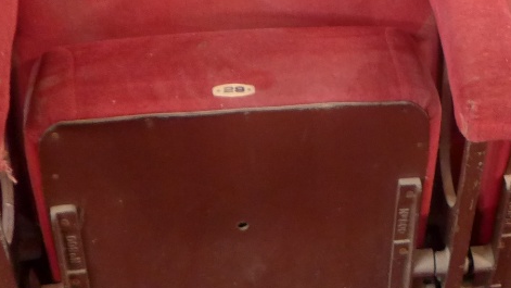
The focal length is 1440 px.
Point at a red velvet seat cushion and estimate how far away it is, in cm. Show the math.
Position in the image: (230, 63)
Opposite edges: (32, 89), (429, 66)
Span in the image = √((429 − 32)² + (89 − 66)²) = 398 px
Real span ≈ 40.6 cm
Depth = focal length × real span / span in the image = 1440 × 40.6 / 398 = 146.9 cm
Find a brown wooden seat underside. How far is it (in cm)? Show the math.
Position in the image: (235, 226)
Opposite edges: (63, 259), (418, 207)
Span in the image = √((418 − 63)² + (259 − 207)²) = 359 px
Real span ≈ 37.5 cm
Depth = focal length × real span / span in the image = 1440 × 37.5 / 359 = 150.4 cm
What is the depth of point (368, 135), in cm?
146.7
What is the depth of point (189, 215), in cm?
148.1
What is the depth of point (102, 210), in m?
1.45
